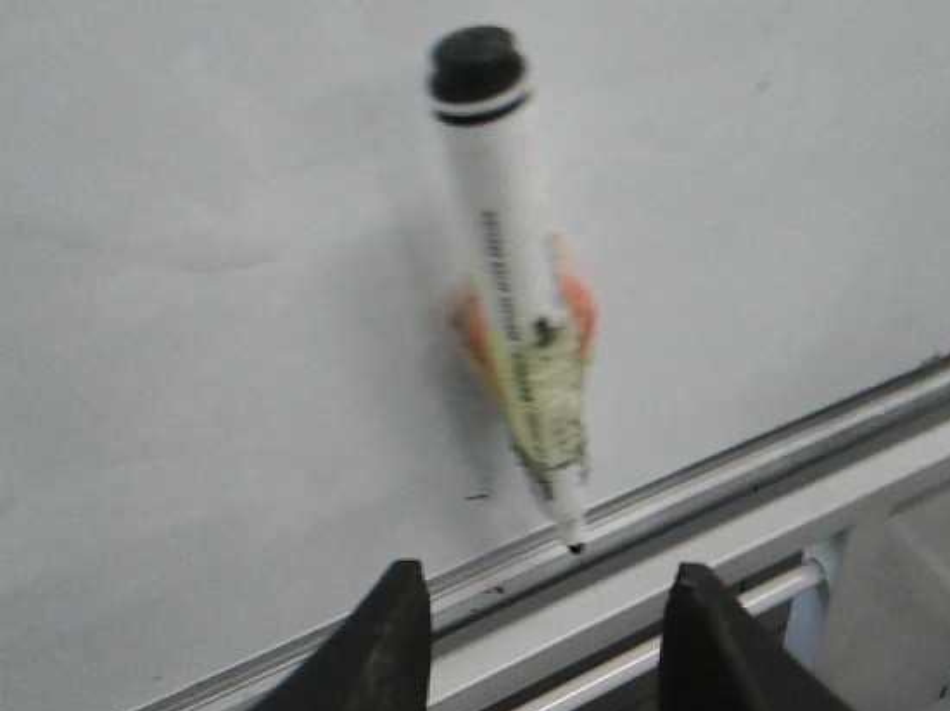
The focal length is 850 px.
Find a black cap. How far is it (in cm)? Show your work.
Location: (477, 61)
Opposite edges: (434, 64), (524, 64)
Size in the image = 524 - 434 = 90 px
Real size ≈ 1.4 cm
Depth = focal length × real size / size in the image = 850 × 1.4 / 90 = 13.2 cm
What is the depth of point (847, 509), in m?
0.327
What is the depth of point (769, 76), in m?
0.183
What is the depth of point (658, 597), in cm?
30.3
